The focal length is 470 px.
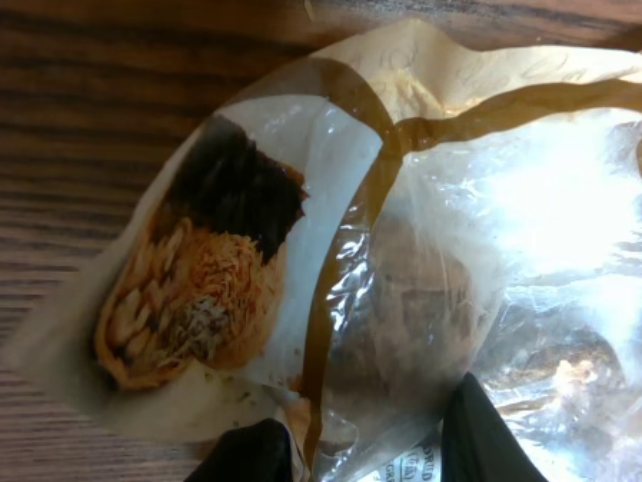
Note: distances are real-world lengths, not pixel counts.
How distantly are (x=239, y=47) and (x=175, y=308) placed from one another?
0.046m

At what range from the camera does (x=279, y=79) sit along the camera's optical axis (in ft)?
0.258

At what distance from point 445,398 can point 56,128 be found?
8.2cm

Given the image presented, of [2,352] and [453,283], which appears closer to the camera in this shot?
[453,283]

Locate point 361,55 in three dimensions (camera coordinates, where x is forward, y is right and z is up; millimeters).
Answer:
(78, 7, 32)

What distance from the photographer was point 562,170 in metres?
0.081

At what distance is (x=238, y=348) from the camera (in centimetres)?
8.4

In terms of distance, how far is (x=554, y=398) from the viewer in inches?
3.80

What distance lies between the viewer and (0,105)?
8.1cm

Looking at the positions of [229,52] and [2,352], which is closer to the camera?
[229,52]

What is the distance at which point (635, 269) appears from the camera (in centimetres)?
9.0

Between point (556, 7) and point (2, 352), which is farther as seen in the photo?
point (2, 352)

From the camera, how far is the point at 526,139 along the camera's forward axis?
7.9cm

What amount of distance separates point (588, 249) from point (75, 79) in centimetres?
9.9

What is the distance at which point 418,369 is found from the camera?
8.0cm

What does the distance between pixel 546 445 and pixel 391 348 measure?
52 millimetres

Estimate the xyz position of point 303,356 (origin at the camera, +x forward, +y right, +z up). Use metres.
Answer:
(0.082, -0.003, -0.020)

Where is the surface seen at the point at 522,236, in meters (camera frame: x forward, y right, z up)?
(0.086, 0.039, 0.001)

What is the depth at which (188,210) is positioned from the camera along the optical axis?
0.262 ft

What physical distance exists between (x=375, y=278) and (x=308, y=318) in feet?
0.045

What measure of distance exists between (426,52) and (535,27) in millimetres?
23
